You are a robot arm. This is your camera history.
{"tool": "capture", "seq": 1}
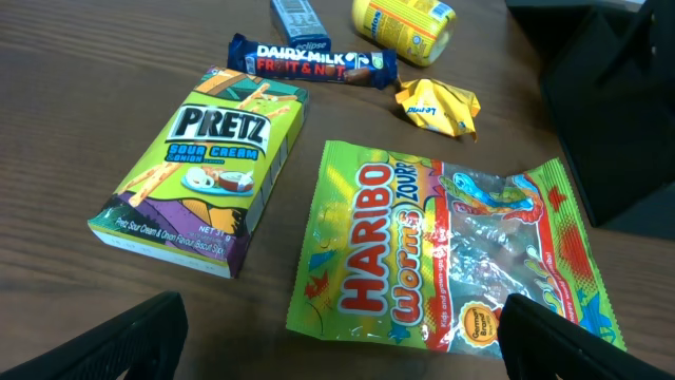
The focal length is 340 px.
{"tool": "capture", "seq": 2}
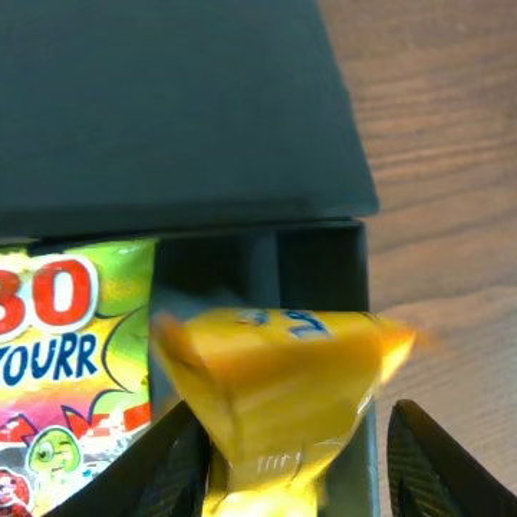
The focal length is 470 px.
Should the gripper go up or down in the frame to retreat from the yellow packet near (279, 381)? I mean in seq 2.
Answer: down
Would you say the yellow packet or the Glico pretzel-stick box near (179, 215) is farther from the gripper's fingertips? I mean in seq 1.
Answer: the yellow packet
